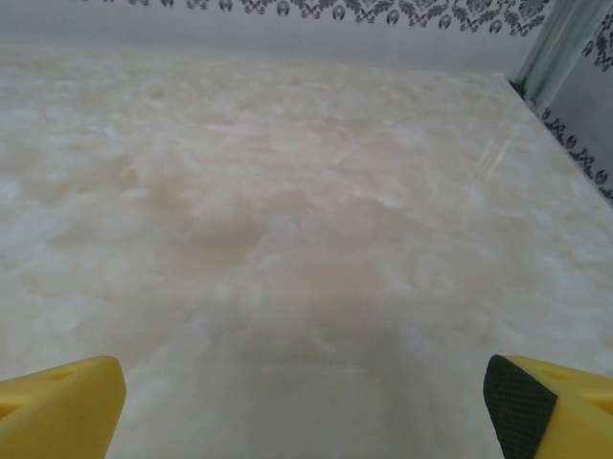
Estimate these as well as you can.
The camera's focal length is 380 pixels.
Need the closer of pixel (139,382) and pixel (79,121) to the camera. Tell me briefly.
Going with pixel (139,382).
Need the closer of pixel (338,419) and pixel (56,176) to the camera. Tell me briefly.
Going with pixel (338,419).
Need the closer of pixel (83,302) and pixel (346,139) to the camera. Tell me briefly.
Going with pixel (83,302).
